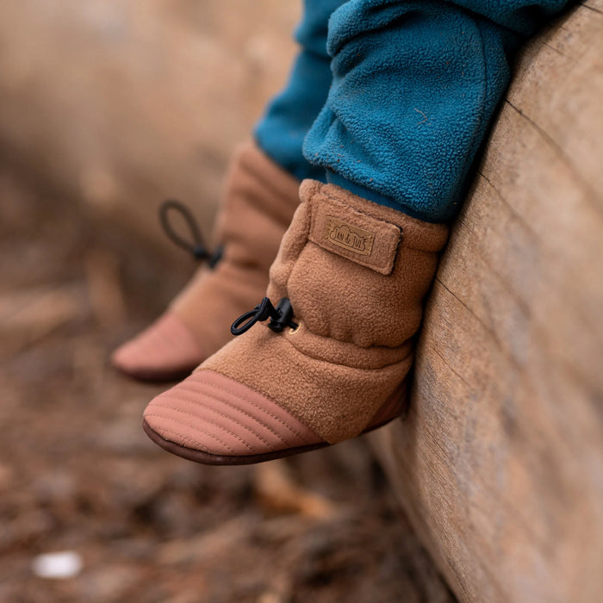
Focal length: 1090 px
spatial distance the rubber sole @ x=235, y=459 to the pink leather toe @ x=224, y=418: 2.1 cm
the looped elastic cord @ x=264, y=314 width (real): 1.6 cm
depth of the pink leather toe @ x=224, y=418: 54.0 cm
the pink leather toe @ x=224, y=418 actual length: 8.7 cm
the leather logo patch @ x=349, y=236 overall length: 2.6 cm
